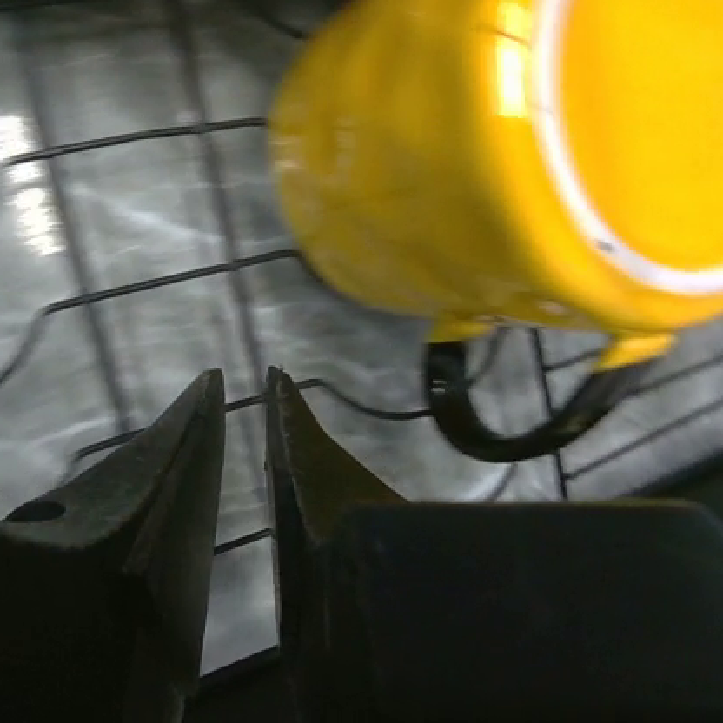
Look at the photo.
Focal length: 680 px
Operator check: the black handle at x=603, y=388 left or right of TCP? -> right
